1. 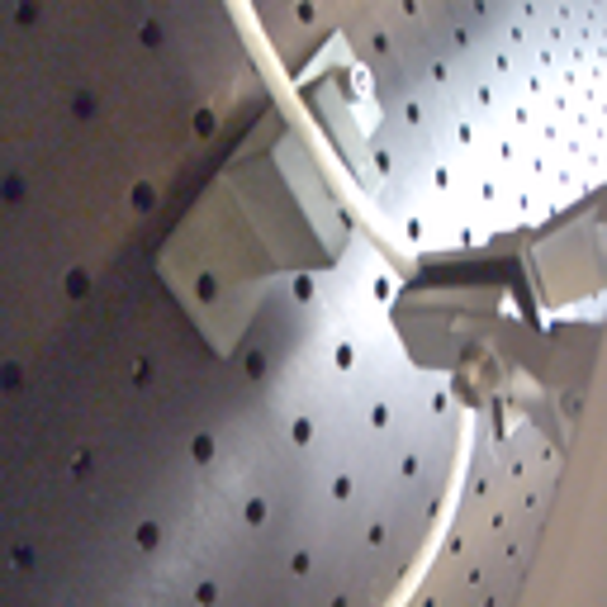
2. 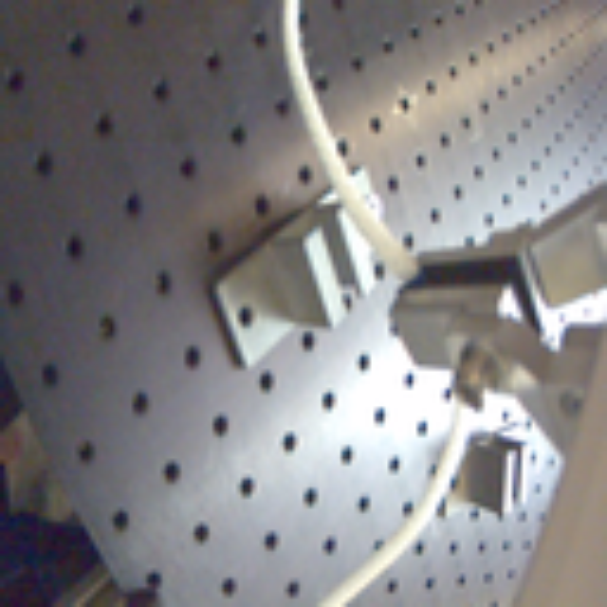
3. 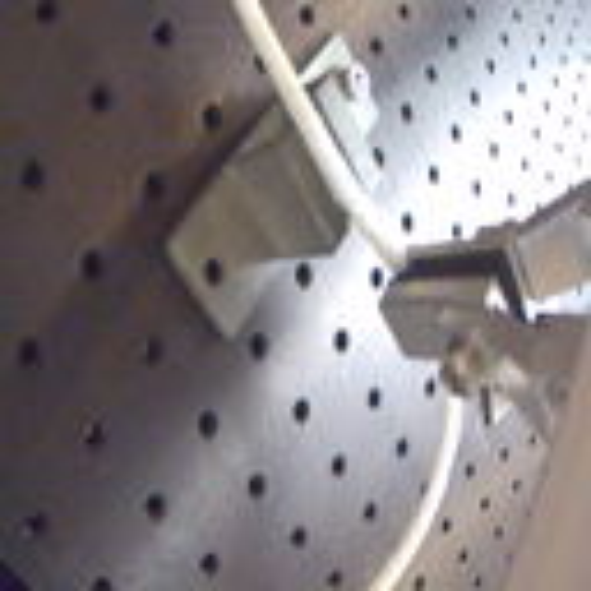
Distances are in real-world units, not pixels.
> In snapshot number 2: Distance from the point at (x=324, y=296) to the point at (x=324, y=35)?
3.9 inches
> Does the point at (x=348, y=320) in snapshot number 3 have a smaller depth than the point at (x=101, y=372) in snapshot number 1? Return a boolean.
False
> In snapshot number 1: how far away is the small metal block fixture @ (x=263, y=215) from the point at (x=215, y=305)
0.9 inches
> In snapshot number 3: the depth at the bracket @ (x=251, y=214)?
5.8 inches
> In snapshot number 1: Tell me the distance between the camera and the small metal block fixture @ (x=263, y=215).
5.3 inches
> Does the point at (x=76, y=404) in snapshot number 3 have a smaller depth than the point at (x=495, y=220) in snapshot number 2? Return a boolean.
True
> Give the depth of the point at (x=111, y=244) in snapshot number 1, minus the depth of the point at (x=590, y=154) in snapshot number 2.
-11.2 inches
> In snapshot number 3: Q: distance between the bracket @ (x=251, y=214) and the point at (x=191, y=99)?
1.3 inches
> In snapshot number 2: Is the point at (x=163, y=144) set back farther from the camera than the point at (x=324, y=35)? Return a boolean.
False
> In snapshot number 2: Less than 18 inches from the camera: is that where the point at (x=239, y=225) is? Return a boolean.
True
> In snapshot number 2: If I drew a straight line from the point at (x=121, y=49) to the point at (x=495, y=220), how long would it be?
9.4 inches
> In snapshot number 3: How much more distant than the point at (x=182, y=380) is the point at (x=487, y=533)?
4.1 inches
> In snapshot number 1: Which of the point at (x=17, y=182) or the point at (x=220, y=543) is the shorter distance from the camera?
The point at (x=17, y=182)
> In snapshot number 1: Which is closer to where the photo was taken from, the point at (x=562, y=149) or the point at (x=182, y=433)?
The point at (x=182, y=433)
